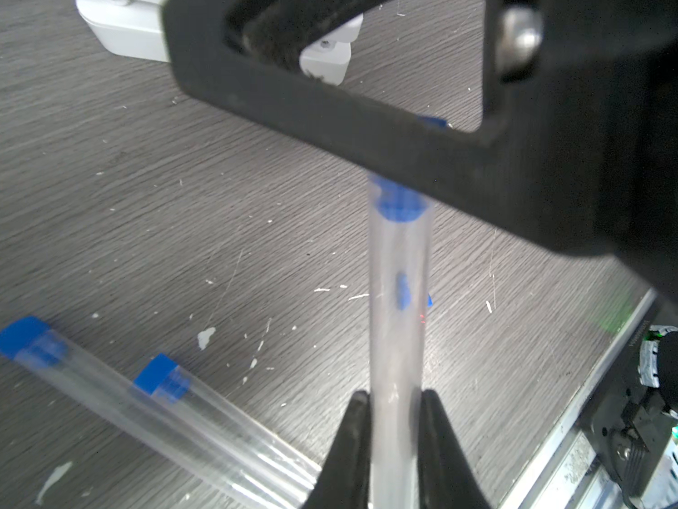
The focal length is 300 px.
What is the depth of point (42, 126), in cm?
15.7
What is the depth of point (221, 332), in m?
0.168
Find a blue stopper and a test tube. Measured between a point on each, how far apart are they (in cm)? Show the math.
Blue stopper: at (161, 378), depth ≈ 14.6 cm
Test tube: at (28, 342), depth ≈ 13.0 cm
Offset in the image plane ≈ 5.0 cm
Depth offset = 14.6 - 13.0 = 1.6 cm
Straight-line distance = √(offset in the image plane² + depth offset²) = √(5.0² + 1.6²) = 5.2 cm
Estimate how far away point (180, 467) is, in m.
0.150
